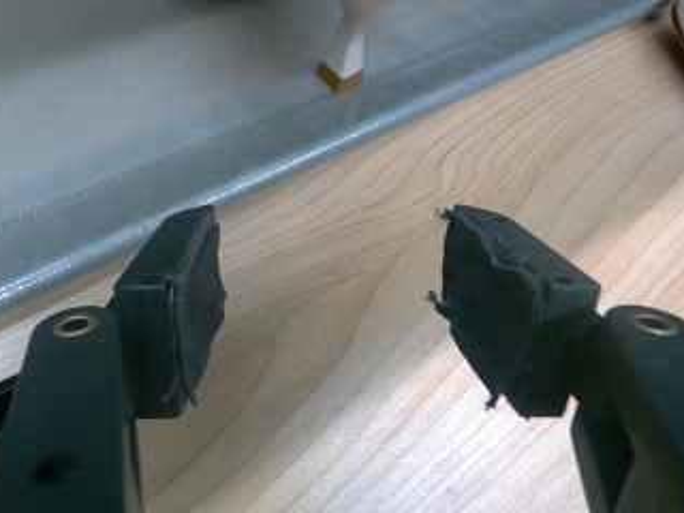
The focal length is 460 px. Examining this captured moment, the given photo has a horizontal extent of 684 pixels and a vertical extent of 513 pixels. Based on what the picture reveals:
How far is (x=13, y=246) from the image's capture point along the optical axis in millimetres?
143

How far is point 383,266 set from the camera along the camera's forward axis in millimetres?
181

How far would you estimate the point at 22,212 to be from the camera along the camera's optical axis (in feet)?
0.491

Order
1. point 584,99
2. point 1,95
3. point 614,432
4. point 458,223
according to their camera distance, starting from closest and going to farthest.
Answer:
point 614,432
point 458,223
point 1,95
point 584,99

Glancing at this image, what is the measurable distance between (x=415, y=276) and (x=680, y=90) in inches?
7.80

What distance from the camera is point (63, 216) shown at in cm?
15.1

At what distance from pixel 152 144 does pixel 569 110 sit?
197mm

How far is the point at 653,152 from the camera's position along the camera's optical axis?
241mm

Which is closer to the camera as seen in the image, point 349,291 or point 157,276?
point 157,276

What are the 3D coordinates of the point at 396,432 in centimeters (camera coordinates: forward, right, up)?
(16.0, 1.8, -6.0)

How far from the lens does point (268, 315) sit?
0.162 m

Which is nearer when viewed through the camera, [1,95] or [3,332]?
[3,332]

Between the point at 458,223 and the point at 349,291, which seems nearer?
the point at 458,223

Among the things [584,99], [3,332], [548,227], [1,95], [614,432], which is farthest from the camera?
[584,99]

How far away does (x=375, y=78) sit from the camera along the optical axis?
210mm

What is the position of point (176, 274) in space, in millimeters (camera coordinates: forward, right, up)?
(78, -29, -3)

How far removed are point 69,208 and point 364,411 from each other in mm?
124

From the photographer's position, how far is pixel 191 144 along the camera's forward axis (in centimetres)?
17.5

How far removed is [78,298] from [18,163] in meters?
0.056

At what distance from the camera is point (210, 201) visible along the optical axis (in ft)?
0.541

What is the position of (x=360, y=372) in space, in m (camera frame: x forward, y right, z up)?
(0.164, 0.006, -0.041)

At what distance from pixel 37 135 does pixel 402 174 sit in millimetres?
143

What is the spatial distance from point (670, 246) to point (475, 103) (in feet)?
0.356
